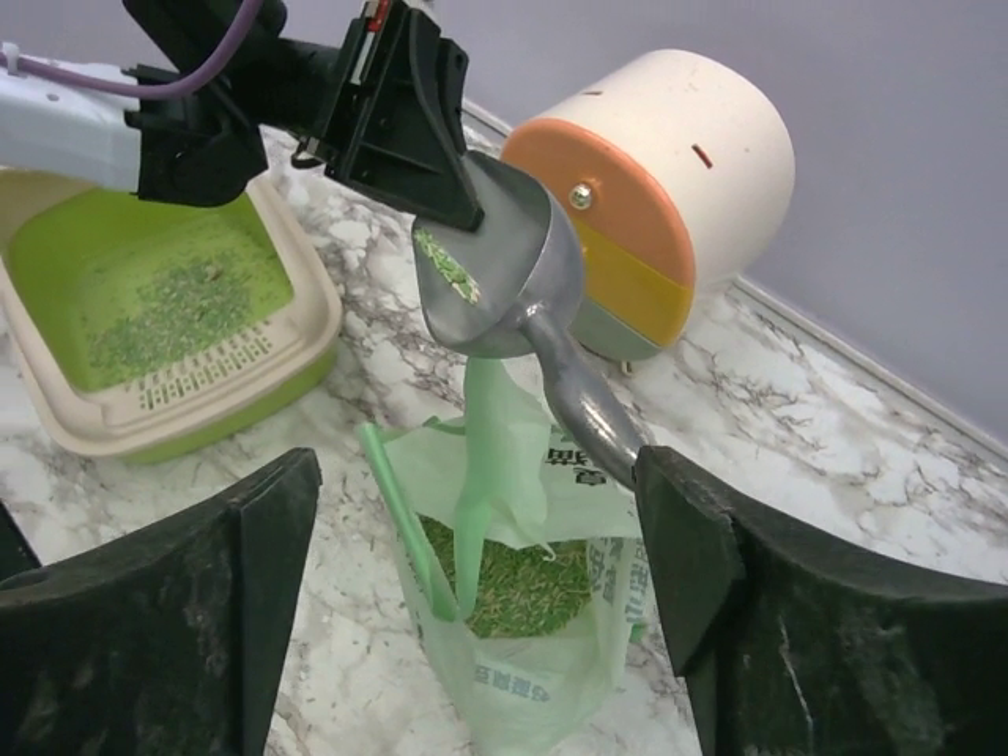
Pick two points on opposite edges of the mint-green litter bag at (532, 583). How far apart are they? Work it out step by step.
Actual size ≈ 19.1 cm
Edges: (446, 423), (598, 706)
Size in the image = sqrt((598 - 446)^2 + (706 - 423)^2) = 321 px
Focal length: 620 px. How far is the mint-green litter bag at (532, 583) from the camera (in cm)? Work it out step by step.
Distance = focal length * actual size / size in the image = 620 * 19.1 / 321 = 36.9 cm
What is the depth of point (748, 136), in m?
0.513
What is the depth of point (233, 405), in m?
0.547
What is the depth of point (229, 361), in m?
0.561
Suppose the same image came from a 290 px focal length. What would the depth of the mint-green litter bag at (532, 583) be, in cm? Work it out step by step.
Distance = focal length * actual size / size in the image = 290 * 19.1 / 321 = 17.3 cm
